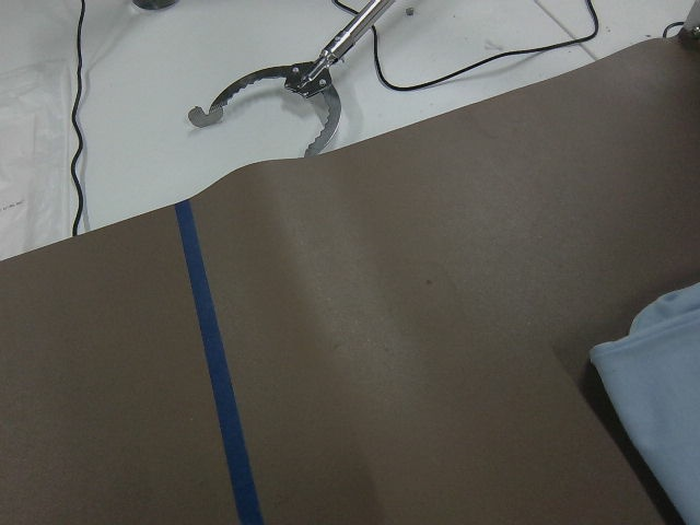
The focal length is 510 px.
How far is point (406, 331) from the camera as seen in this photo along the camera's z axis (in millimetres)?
264

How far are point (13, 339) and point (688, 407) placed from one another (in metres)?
0.349

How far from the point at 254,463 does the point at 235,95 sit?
1.322ft

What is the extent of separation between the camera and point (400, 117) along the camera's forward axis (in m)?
0.500

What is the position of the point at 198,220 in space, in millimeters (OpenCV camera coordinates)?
(-95, -28, 317)

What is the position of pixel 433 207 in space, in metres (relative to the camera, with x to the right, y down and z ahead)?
(0.050, -0.035, 0.305)

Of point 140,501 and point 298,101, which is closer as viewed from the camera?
point 140,501

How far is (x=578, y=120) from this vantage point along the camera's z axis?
32.9cm

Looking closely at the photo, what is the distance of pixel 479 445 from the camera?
23.1 cm

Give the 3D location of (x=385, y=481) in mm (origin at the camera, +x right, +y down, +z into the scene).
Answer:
(16, 97, 227)

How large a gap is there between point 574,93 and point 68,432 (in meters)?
0.365

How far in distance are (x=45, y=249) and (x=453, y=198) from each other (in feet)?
0.839

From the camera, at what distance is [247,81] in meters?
0.525

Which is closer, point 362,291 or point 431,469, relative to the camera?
point 431,469

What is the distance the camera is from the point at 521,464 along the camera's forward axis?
0.738 ft

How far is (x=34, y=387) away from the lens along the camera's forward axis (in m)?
0.270

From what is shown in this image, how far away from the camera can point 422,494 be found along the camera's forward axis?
223 millimetres

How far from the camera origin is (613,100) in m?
0.335

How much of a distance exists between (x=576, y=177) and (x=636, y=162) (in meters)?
0.038

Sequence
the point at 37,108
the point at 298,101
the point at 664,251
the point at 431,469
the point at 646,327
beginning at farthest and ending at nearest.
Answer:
the point at 37,108, the point at 298,101, the point at 664,251, the point at 646,327, the point at 431,469

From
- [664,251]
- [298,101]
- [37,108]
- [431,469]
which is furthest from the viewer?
[37,108]

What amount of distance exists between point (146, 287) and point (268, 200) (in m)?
0.089

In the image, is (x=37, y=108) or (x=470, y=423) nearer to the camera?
(x=470, y=423)
